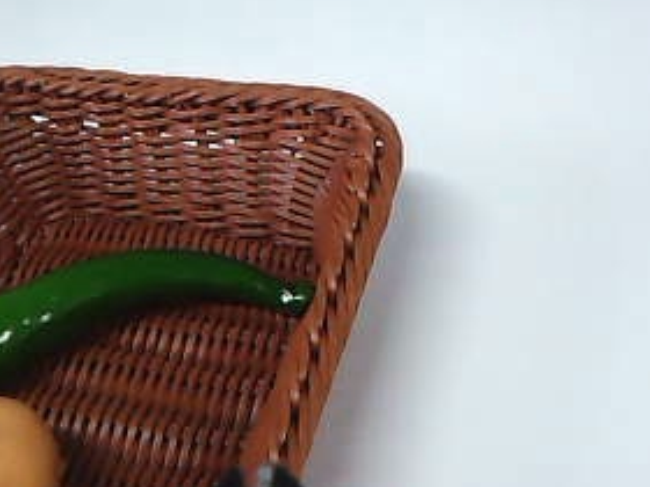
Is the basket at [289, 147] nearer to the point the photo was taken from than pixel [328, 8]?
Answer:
Yes
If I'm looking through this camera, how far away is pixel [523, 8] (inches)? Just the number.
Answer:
20.7
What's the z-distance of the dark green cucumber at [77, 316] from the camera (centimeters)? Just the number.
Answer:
37.0
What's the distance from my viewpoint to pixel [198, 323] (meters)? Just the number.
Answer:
0.392
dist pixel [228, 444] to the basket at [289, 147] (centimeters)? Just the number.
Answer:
11.6
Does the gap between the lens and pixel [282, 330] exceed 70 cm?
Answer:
No
